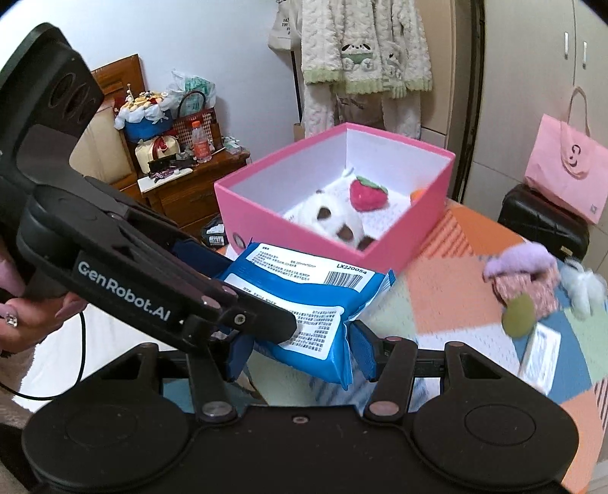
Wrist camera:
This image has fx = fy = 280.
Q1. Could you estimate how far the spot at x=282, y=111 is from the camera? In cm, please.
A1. around 140.8 centimeters

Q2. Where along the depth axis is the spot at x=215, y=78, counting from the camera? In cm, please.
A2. around 111.3 centimeters

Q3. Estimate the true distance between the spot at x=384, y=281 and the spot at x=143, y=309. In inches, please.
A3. around 4.8 inches

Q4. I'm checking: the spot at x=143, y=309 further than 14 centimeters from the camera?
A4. nope

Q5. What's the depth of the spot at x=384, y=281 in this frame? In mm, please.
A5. around 154 millimeters

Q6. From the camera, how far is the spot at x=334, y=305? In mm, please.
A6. around 142 millimeters

